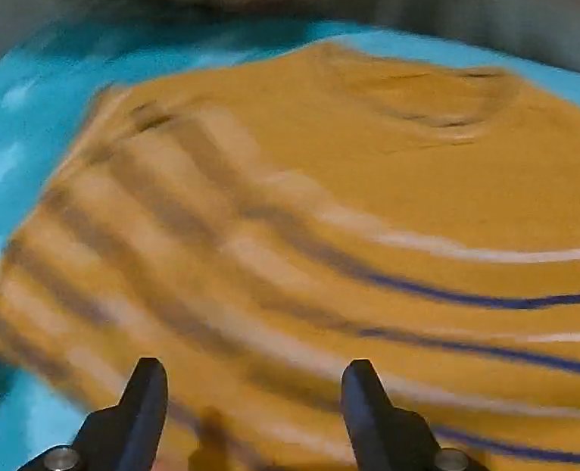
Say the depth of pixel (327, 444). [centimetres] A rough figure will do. 18 centimetres.
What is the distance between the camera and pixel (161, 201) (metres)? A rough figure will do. 0.27 metres.
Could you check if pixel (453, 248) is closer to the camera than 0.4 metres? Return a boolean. True
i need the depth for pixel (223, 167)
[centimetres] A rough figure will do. 28 centimetres.
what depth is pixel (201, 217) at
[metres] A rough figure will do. 0.26 metres.
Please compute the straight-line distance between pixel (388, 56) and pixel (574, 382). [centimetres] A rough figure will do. 25 centimetres.
